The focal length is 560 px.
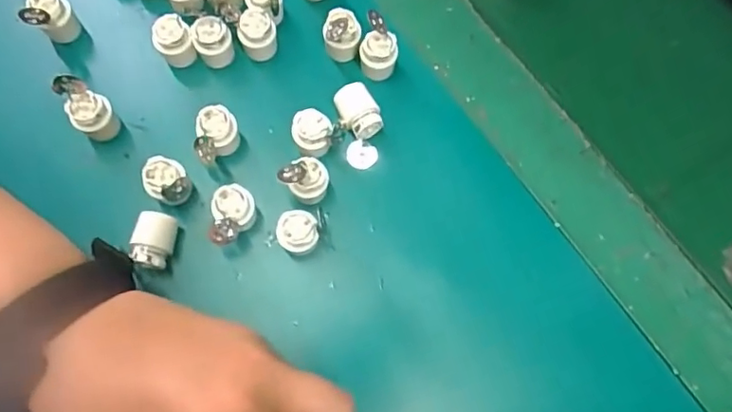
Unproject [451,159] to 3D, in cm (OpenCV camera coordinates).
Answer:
(4.9, -2.7, 32.4)

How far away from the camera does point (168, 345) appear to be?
0.230m

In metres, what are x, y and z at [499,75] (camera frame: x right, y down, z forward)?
(0.080, -0.079, 0.341)

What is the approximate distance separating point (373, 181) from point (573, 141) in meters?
0.121

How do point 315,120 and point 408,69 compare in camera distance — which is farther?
point 408,69

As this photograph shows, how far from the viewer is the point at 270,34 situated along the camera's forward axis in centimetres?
31.8

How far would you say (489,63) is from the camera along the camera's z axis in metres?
0.342

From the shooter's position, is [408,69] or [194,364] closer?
[194,364]

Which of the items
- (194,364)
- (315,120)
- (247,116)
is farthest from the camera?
(247,116)

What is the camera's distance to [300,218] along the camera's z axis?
0.286m

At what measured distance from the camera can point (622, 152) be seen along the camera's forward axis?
335mm

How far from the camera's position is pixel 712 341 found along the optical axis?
300 millimetres

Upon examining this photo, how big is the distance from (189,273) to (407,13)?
0.655 ft

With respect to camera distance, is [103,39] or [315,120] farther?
[103,39]

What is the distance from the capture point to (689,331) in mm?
301

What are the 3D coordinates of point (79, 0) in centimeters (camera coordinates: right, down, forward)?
(-17.3, -12.4, 34.1)

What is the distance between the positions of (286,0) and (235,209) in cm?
14.2

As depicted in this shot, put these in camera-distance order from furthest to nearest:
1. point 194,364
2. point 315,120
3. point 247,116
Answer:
point 247,116, point 315,120, point 194,364

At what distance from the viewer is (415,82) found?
33.6cm

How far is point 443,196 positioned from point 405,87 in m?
0.070

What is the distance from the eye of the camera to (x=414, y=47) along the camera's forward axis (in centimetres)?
33.9

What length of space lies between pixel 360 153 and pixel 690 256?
0.194 metres

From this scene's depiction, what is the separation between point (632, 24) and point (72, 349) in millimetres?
363
